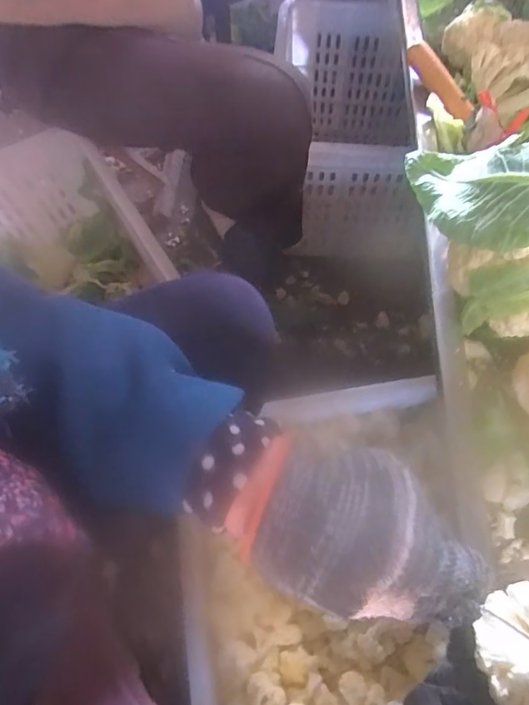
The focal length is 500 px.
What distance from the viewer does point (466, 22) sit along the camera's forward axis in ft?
1.757

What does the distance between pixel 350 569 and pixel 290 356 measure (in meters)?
0.682

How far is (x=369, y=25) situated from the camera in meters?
0.835

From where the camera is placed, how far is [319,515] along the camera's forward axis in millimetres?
244

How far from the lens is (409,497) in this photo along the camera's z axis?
243mm

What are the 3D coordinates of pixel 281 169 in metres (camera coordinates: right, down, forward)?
(0.024, -0.249, 0.668)

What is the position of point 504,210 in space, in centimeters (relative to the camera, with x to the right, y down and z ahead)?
(16.6, -9.8, 33.1)

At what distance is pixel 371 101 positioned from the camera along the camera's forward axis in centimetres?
98.2

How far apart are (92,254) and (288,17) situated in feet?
1.731

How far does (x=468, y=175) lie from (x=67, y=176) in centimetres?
65.4

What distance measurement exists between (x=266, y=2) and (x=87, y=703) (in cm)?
125.6

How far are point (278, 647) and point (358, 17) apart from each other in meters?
0.942

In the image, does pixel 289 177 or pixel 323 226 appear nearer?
pixel 289 177

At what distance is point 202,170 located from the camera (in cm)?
71.5

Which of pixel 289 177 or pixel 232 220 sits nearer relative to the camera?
pixel 289 177

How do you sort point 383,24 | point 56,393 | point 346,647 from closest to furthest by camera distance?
point 56,393, point 346,647, point 383,24

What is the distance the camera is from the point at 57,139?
2.466ft

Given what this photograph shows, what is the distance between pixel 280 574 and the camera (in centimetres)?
24.7

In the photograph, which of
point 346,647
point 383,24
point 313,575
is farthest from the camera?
point 383,24

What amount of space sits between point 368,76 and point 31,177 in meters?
0.638

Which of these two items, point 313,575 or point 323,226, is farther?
point 323,226

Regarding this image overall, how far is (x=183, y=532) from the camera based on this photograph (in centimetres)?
52.4

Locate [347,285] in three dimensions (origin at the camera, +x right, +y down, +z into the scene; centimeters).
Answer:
(15.8, -12.6, 91.7)
